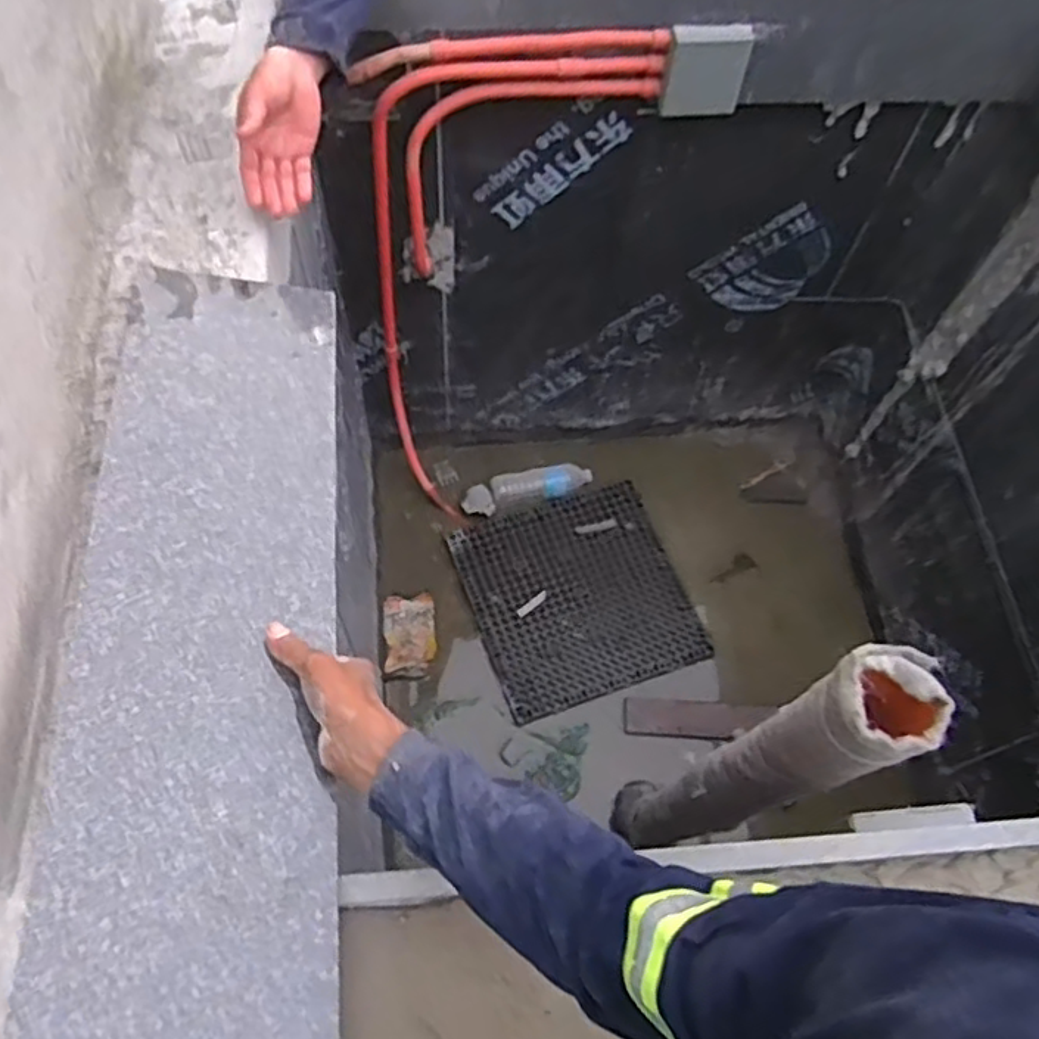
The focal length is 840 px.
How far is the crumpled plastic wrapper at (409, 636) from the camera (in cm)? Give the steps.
Endpoints: (406, 597), (409, 679)
True size ≈ 19.0 cm
Size in pixels = √((409 − 406)² + (679 − 597)²) = 82 px
Distance from the camera = focal length × true size ÷ size in pixels = 840 × 19.0 ÷ 82 = 194.6 cm
